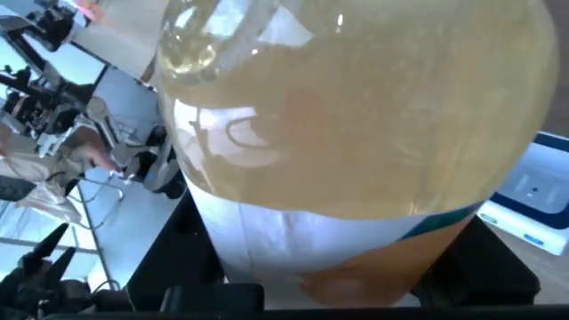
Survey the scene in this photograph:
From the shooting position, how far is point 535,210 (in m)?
0.35

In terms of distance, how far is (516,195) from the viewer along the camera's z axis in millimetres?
367

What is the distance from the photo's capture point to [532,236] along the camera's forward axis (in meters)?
0.35

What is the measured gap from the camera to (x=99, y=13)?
1.20 meters

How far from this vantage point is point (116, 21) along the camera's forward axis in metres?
0.94
